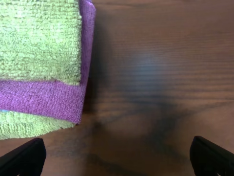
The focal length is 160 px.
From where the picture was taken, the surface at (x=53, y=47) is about 11.5 cm away.
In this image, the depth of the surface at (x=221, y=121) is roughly 17.3 cm.
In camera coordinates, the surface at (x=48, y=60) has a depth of 11.4 cm.
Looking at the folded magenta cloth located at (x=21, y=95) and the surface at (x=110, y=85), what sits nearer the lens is the folded magenta cloth located at (x=21, y=95).
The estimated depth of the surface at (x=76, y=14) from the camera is 11.8 cm.
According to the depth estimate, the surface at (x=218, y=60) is 20.9 cm from the camera.
